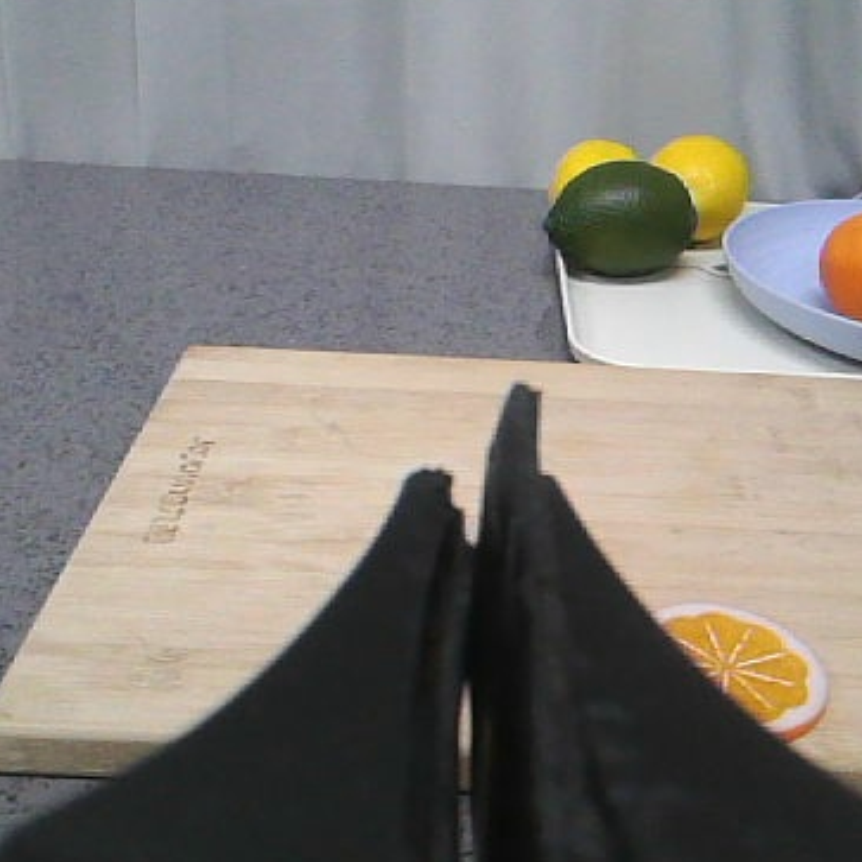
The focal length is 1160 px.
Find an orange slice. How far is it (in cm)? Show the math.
Pixel: (758, 663)
Opposite edges: (687, 605), (823, 716)
Apparent size = sqrt((823 - 687)**2 + (716 - 605)**2) = 176 px
Physical size ~ 5.4 cm
Distance from the camera = focal length * physical size / apparent size = 1160 * 5.4 / 176 = 35.6 cm
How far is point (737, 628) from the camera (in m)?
0.37
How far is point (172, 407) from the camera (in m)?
0.48
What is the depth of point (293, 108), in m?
0.83
